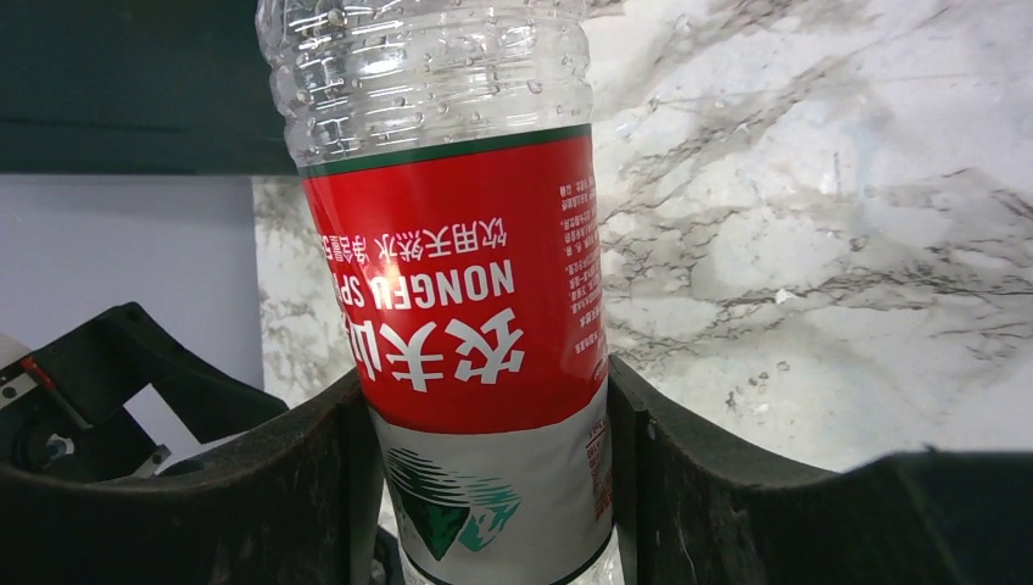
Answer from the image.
[request] What's the actual width across the red label? I need it in centimeters. Write numbers in words.
[reply] five centimetres
[request] What's the distance between the red label at (461, 238) and the bottle at (431, 92)? I need it in centimeters. Write numbers in words.
[reply] two centimetres
[request] Estimate depth: the bottle. I need it in centimeters. Write numbers in words.
[reply] eight centimetres
[request] Checking: how far is the red label from my camera right now? I need it in centimeters. Write numbers in words.
[reply] nine centimetres
